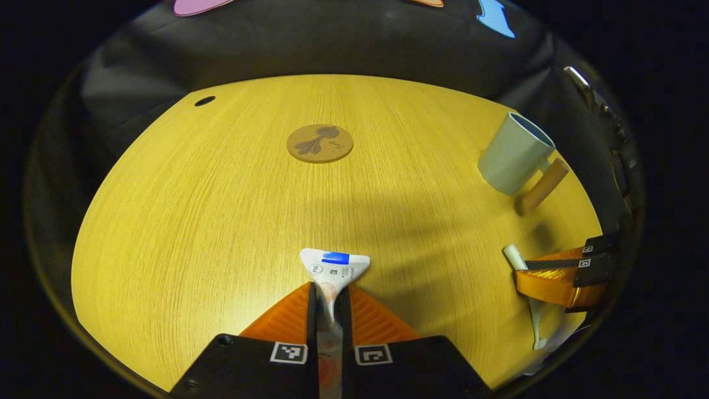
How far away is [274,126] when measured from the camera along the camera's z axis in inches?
10.65

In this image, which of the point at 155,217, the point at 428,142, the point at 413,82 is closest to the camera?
the point at 155,217

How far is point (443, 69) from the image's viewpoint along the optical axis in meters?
0.42

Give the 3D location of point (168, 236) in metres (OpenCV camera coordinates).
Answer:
(-0.195, 0.043, 0.149)

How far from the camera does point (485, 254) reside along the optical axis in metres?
0.18

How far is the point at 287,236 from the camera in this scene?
0.553ft

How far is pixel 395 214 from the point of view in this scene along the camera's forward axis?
0.19 m

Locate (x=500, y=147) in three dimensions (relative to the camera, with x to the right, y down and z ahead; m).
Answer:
(0.182, -0.074, 0.203)

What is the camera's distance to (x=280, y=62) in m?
0.37

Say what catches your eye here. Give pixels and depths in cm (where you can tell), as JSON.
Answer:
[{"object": "toothbrush", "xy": [513, 256]}, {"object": "round yellow wooden table", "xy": [190, 216], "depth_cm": 16.8}, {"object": "white toothpaste tube", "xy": [333, 266], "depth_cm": 14.2}, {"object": "round cork coaster", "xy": [320, 143], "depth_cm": 24.1}]

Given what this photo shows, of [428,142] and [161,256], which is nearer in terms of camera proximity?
[161,256]

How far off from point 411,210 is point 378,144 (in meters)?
0.11

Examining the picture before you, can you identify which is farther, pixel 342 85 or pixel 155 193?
pixel 342 85

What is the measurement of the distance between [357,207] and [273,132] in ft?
0.58

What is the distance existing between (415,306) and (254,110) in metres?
0.39

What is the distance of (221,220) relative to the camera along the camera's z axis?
17.2 centimetres

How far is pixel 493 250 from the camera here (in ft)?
0.59

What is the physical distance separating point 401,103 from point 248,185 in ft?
1.04
